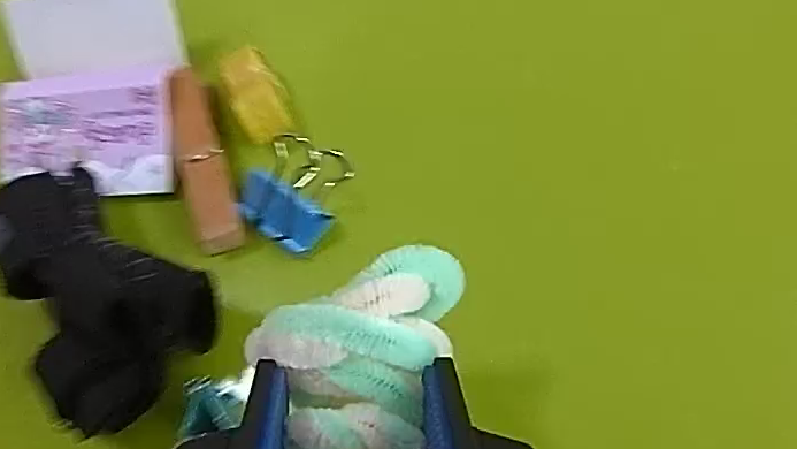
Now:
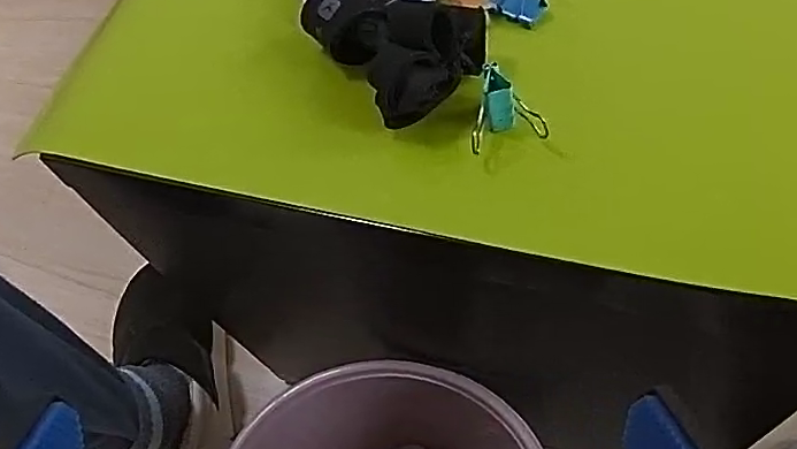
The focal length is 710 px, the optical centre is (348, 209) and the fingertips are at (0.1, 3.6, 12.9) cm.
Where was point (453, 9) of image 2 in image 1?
[149, 279]
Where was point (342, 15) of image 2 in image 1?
[14, 251]
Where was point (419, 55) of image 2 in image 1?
[97, 356]
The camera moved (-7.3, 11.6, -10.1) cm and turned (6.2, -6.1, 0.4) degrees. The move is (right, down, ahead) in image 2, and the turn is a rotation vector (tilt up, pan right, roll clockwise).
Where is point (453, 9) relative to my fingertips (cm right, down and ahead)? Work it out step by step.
Match in image 1: (149, 279)
Lens distortion: small
Corrected for the turn = (149, 279) rotated by (-6.2, 6.1, -0.4) degrees = (227, 356)
Shift in y = 356 − 9 = 347 px
Pixels from centre = 356 − 209 = 147 px
Depth = (focal length × move down − pixels from centre × move ahead) ÷ shift = (710 × 11.6 − 147 × (-10.1)) ÷ 347 = (8236 − (-1484.7)) ÷ 347 = 9720.7 ÷ 347 = 28.0 cm
Right of the camera ≈ 4.3 cm
Down from the camera ≈ -8.1 cm
Offset = (right, down, depth) − fingertips = (4.3, -8.1, 28.0) − (0.1, 3.6, 12.9) = (4.2, -11.7, 15.1) cm
Between the fingers? no
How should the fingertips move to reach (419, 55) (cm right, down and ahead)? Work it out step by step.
Match in image 1: (97, 356)
Lens distortion: large, but it has little effect on this depth
Corrected for the turn = (97, 356) rotated by (-6.2, 6.1, -0.4) degrees = (175, 434)
Shift in y = 434 − 55 = 379 px
Pixels from centre = 434 − 209 = 225 px
Depth = (focal length × move down − pixels from centre × move ahead) ÷ shift = (710 × 11.6 − 225 × (-10.1)) ÷ 379 = (8236 − (-2272.5)) ÷ 379 = 10508.5 ÷ 379 = 27.7 cm
Right of the camera = (x − centre x) × depth ÷ focal length = (419 − 348) × 27.7 ÷ 710 = 2.8 cm
Down from the camera = (y − centre y) × depth ÷ focal length = (55 − 209) × 27.7 ÷ 710 = -6.0 cm
Offset = (right, down, depth) − fingertips = (2.8, -6.0, 27.7) − (0.1, 3.6, 12.9) = (2.7, -9.6, 14.8) cm
Between the fingers? no
